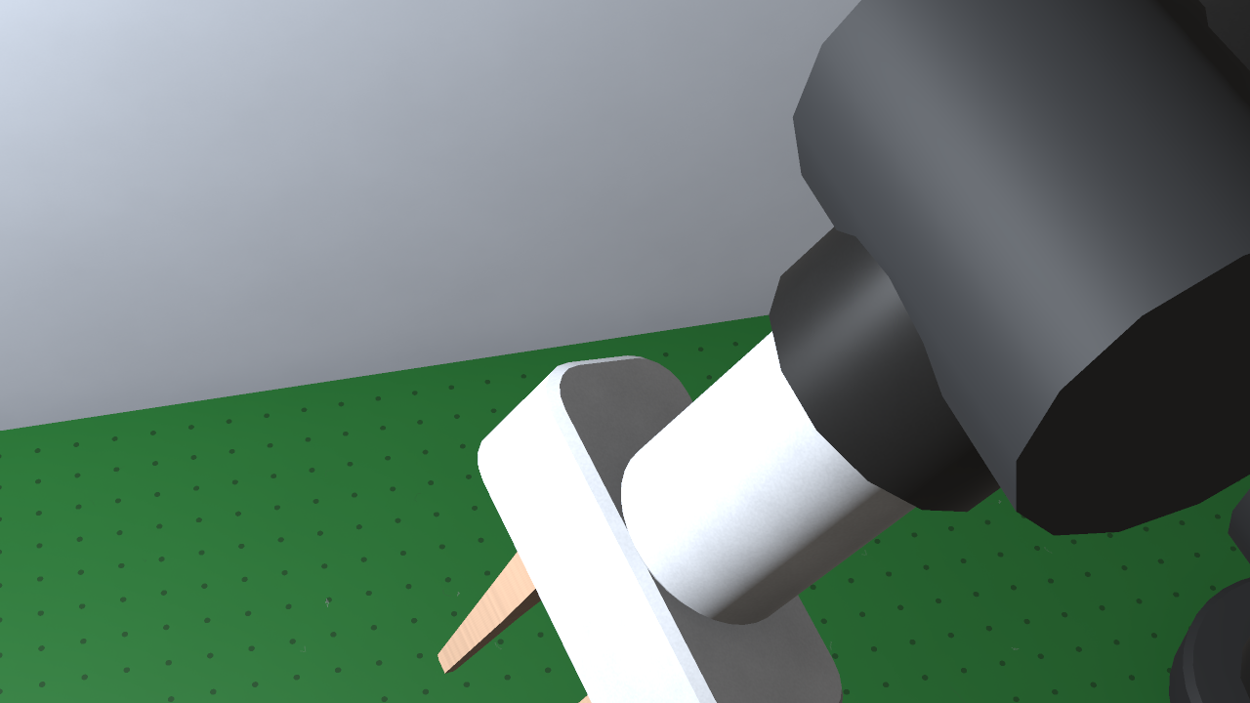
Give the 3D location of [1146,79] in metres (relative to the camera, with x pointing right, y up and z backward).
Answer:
(0.109, 0.057, -0.381)

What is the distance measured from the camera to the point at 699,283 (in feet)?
3.459

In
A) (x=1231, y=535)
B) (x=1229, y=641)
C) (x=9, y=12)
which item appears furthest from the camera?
(x=1229, y=641)

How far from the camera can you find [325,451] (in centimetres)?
102.2

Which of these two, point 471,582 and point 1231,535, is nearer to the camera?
point 1231,535

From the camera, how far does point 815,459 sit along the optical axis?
0.449 m

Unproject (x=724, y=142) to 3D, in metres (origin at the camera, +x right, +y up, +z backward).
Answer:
(0.052, 0.111, -0.966)

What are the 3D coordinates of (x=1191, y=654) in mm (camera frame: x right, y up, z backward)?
(284, -152, -917)

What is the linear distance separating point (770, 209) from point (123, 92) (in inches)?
14.04

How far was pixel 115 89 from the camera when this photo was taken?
2.792 ft

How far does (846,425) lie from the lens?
0.431m

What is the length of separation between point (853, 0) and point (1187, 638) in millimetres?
363

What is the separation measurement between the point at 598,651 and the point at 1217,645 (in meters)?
0.519

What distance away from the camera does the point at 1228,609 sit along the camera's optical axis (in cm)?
93.3

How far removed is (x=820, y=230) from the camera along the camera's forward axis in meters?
1.040

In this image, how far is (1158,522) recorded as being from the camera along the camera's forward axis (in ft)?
3.302

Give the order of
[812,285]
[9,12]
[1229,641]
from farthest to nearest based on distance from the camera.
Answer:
[1229,641] → [9,12] → [812,285]

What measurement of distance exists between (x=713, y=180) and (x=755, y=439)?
0.541 metres

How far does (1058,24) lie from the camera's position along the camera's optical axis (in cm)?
39.1

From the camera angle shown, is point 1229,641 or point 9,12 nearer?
point 9,12

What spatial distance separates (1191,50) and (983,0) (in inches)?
1.79

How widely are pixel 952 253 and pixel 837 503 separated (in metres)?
0.090
